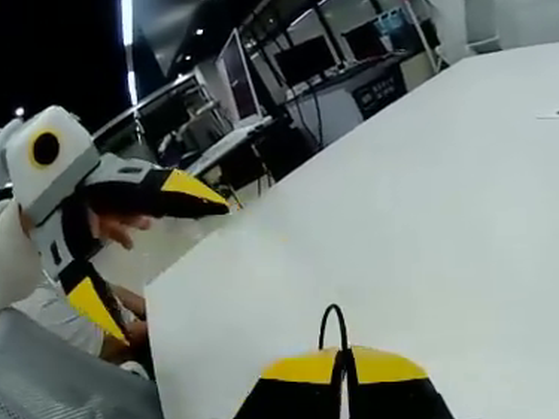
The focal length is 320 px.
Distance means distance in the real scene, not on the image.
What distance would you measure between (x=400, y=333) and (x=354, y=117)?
6.755ft

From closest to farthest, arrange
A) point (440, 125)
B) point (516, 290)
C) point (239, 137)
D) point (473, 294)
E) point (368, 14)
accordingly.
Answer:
point (516, 290), point (473, 294), point (440, 125), point (239, 137), point (368, 14)

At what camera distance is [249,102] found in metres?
0.783

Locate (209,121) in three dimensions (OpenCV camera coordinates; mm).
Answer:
(-1028, -1236, 4340)

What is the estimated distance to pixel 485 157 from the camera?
1.045 feet

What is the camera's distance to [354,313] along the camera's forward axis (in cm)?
24.2

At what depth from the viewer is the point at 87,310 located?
16.6 cm

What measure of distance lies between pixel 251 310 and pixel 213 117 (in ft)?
14.375

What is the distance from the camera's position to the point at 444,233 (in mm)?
259

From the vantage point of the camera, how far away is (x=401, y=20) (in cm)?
219.6

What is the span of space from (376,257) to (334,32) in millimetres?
4215

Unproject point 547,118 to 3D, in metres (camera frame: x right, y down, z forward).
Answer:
(0.356, -0.124, 0.300)

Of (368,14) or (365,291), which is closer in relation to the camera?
(365,291)

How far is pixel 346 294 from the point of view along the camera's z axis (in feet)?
0.875

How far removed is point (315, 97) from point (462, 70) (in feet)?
5.011

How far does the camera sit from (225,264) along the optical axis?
45.9cm

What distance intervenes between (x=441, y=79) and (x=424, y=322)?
2.645 feet

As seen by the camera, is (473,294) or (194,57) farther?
(194,57)

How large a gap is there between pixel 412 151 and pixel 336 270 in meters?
0.254

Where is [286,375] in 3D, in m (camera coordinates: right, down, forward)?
(0.001, 0.048, 0.084)

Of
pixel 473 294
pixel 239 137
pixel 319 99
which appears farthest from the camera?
pixel 319 99

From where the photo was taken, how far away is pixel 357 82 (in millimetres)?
1989
